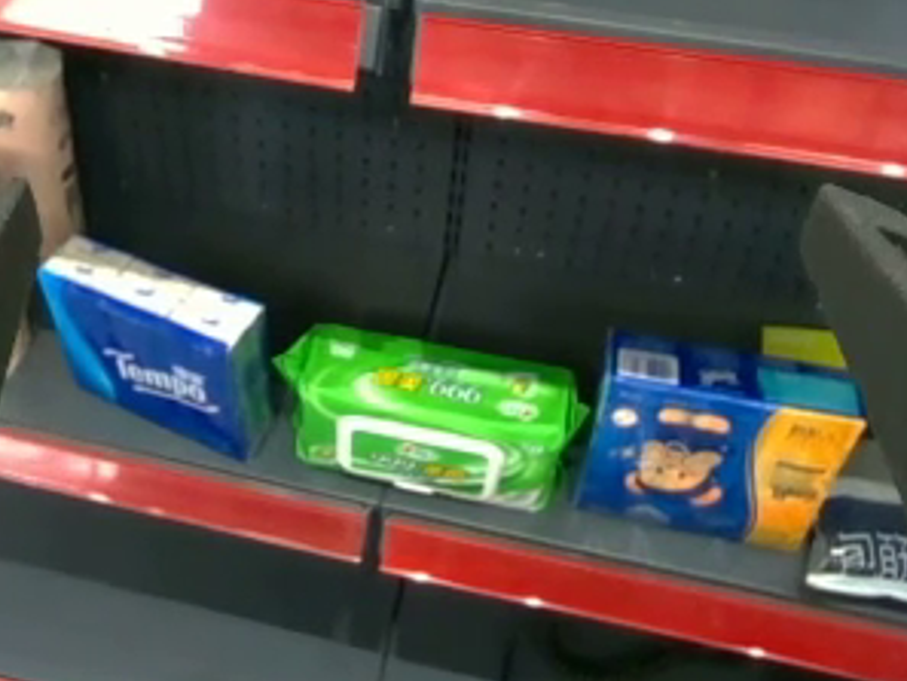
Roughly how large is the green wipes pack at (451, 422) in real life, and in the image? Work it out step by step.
Physical size ≈ 17.2 cm
Edges: (298, 393), (565, 444)
Apparent size = √((565 − 298)² + (444 − 393)²) = 272 px
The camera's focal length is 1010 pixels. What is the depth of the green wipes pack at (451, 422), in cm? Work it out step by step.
Distance = focal length × physical size / apparent size = 1010 × 17.2 / 272 = 63.9 cm
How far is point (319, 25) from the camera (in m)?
0.440
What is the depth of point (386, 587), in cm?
98.6
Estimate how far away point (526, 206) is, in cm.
81.4
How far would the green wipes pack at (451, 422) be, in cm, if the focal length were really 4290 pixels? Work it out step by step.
Distance = focal length × physical size / apparent size = 4290 × 17.2 / 272 = 271.3 cm
